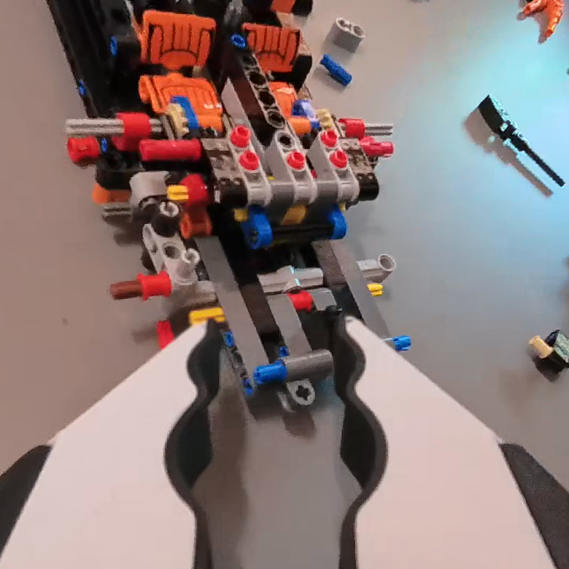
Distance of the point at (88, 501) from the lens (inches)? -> 3.1
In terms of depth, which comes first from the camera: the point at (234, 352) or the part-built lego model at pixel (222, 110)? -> point at (234, 352)
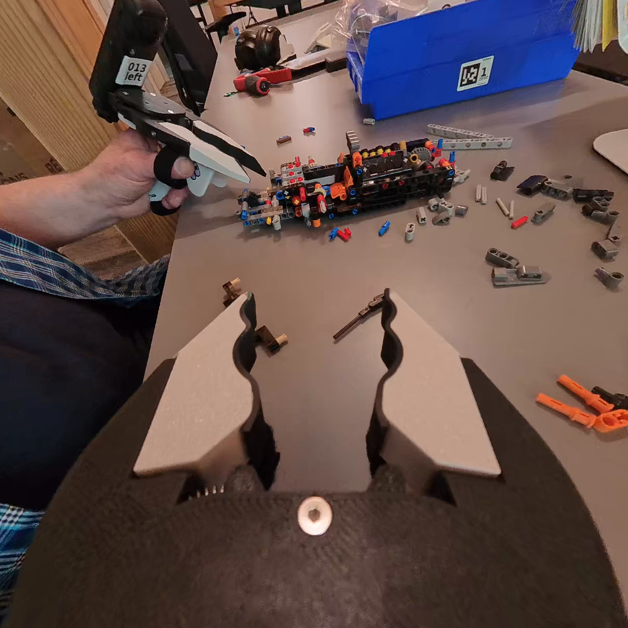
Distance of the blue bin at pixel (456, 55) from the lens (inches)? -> 14.4
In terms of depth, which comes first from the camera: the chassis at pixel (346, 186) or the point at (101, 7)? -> chassis at pixel (346, 186)
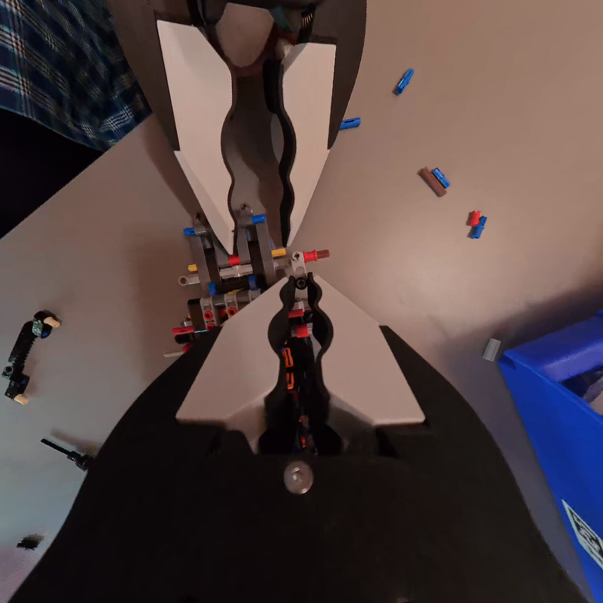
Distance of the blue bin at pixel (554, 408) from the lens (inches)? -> 5.6
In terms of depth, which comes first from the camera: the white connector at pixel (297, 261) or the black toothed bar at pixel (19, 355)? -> white connector
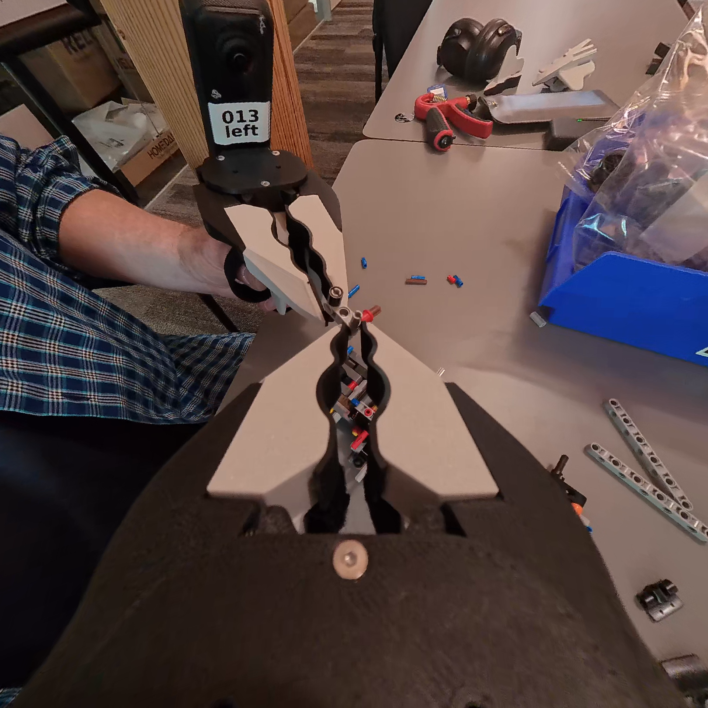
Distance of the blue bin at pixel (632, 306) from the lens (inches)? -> 9.6
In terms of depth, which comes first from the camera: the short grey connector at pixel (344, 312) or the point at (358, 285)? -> short grey connector at pixel (344, 312)
